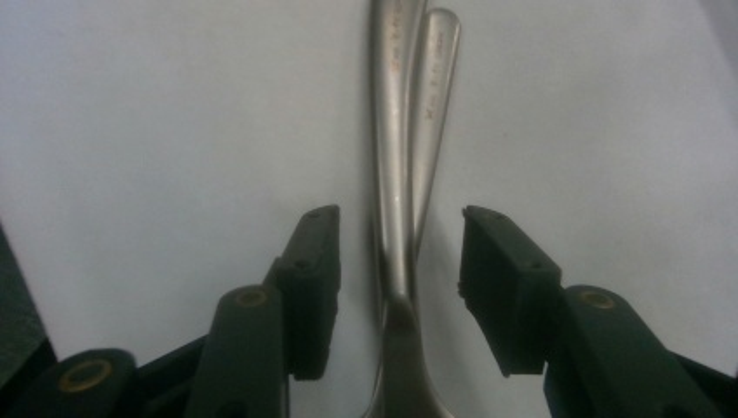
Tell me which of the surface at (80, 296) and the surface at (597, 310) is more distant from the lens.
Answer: The surface at (80, 296)
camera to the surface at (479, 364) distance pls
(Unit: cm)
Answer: 12.2 centimetres
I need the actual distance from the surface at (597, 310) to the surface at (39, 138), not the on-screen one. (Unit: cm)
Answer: 15.5 centimetres
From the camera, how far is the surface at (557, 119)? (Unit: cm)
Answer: 12.8 centimetres
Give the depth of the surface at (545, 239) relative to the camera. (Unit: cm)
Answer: 12.5 centimetres
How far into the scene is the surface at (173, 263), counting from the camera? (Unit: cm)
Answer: 11.8 centimetres
